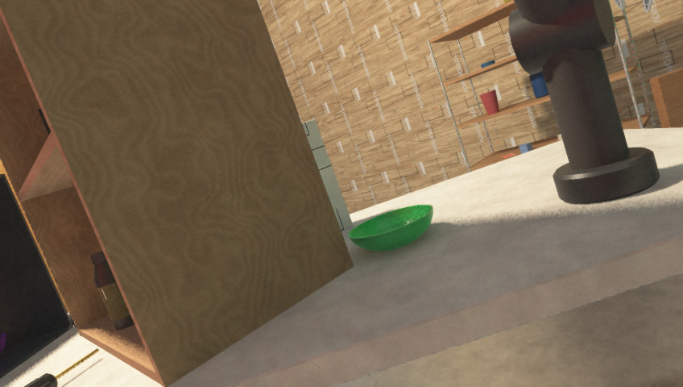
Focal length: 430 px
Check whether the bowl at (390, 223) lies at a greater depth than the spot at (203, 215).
Yes
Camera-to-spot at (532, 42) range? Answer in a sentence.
It's about 472 mm away.
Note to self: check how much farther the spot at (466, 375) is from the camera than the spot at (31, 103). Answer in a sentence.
The gap is 551 mm.
